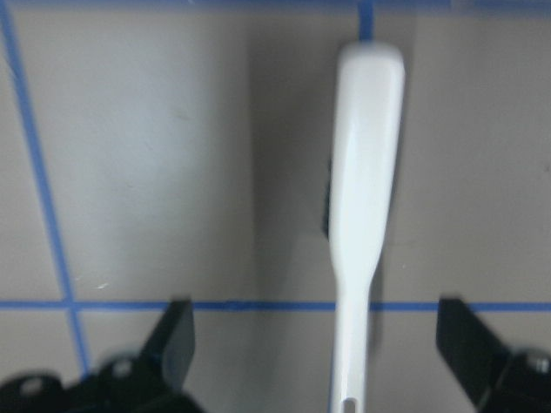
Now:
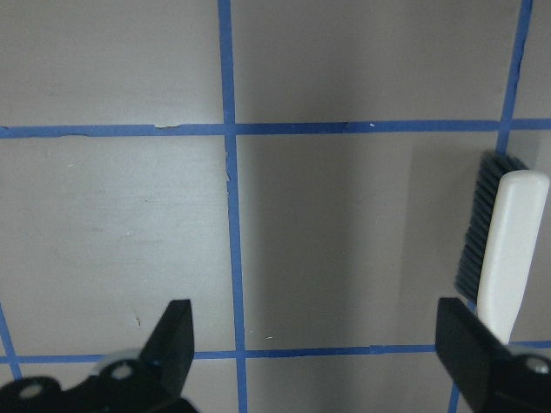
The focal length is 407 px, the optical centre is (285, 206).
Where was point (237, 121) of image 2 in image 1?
out of view
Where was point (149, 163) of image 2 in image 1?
out of view
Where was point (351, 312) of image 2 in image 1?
[194, 256]
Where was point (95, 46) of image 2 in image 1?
out of view
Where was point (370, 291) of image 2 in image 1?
[214, 229]
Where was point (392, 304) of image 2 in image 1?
[244, 247]
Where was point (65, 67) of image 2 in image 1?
out of view
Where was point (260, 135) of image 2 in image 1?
out of view
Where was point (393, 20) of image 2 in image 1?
out of view
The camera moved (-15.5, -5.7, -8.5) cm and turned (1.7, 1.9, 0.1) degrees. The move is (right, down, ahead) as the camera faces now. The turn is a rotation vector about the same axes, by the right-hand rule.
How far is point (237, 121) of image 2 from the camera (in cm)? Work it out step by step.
In image 1: out of view, so can't triangulate
Depth: about 35.1 cm
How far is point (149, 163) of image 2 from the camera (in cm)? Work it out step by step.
In image 1: out of view, so can't triangulate
Depth: about 36.1 cm
